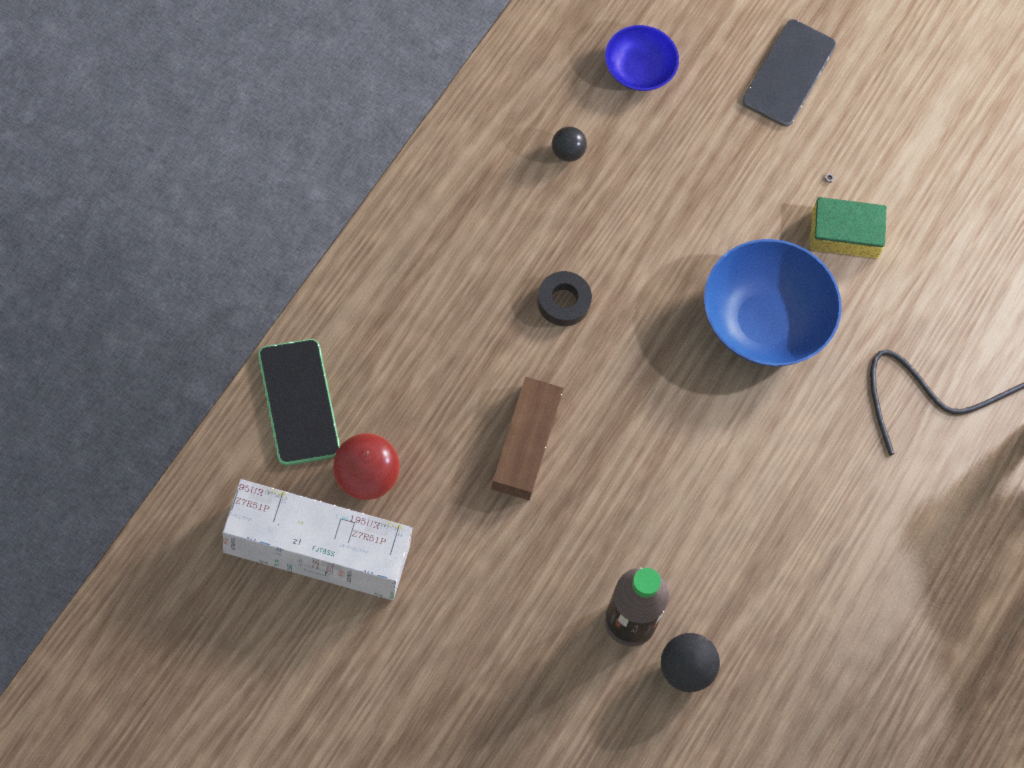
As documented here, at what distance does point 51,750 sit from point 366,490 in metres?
0.453

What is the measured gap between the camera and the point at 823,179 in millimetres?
3293

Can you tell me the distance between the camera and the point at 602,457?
122.96 inches

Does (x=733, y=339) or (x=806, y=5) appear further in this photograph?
(x=806, y=5)

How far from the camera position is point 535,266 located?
321.2 centimetres

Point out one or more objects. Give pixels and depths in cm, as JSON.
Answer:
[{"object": "bowl", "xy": [772, 302], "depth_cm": 321.6}]

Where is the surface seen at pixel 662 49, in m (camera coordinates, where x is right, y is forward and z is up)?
(0.188, 3.330, 0.418)

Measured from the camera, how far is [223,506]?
10.035 feet

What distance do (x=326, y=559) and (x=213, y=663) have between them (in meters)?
0.174

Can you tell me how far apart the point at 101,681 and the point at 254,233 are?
131.8 cm

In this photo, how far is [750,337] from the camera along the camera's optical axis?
3.196 metres

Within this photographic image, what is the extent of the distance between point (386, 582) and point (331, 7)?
158.9 centimetres

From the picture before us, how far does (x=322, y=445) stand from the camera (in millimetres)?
3090

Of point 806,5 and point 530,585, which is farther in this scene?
point 806,5

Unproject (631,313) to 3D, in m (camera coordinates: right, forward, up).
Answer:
(0.143, 3.199, 0.085)

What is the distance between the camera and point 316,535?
2.982 m

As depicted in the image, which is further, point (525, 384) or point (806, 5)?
point (806, 5)

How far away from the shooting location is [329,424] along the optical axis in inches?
122.07
